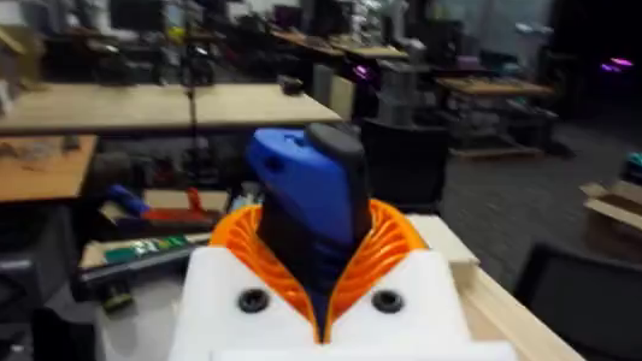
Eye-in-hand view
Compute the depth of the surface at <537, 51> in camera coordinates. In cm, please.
493.3 centimetres

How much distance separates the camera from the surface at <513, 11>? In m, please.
5.140 metres

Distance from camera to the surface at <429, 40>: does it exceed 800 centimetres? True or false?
false

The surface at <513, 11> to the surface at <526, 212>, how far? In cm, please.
303.2 centimetres

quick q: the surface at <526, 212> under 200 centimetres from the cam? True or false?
false

